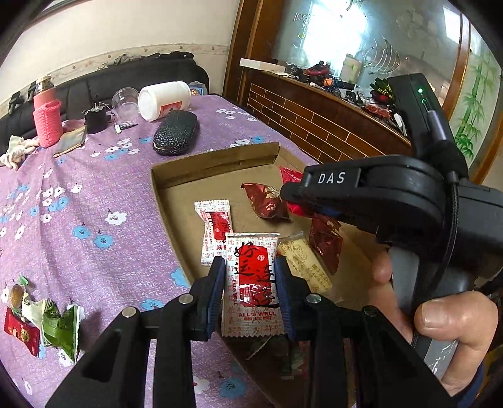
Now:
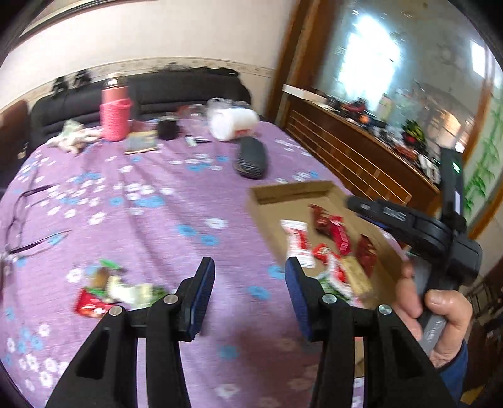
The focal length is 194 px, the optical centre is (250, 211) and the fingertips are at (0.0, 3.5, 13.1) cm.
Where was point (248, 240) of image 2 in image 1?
[151, 235]
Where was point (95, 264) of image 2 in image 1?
[16, 281]
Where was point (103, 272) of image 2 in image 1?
[15, 290]
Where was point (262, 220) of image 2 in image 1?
[166, 207]
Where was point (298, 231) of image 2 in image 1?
[216, 215]
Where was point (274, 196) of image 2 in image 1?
[190, 172]
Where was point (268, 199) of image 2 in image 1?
[180, 177]
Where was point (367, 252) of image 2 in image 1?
[328, 235]
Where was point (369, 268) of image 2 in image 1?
[333, 258]
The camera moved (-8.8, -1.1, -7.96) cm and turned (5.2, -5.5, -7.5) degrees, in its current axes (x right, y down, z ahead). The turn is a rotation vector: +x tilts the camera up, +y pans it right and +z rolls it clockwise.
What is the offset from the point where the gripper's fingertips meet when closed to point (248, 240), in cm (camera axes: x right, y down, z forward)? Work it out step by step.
Same point in image 1: (151, 235)
Lens distortion: too large to triangulate
Depth ≈ 27.0 cm
Right of the camera = (x − centre x) × depth ÷ focal length = (248 − 250) × 27.0 ÷ 194 = -0.3 cm
Down from the camera = (y − centre y) × depth ÷ focal length = (240 − 211) × 27.0 ÷ 194 = 4.0 cm
From the fingertips = (right, down, depth) − fingertips = (-0.3, 4.0, 27.0) − (0.0, 3.5, 13.1) = (-0.3, 0.5, 13.9) cm
Would the fingertips close on that exact spot? no
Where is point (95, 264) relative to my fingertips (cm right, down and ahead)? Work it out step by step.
Same point in image 1: (16, 281)
Lens distortion: too large to triangulate
Depth ≈ 18.2 cm
Right of the camera ≈ -19.8 cm
Down from the camera ≈ 6.8 cm
From the fingertips = (right, down, depth) − fingertips = (-19.8, 6.8, 18.2) − (0.0, 3.5, 13.1) = (-19.8, 3.3, 5.1) cm
Would the fingertips close on that exact spot? no
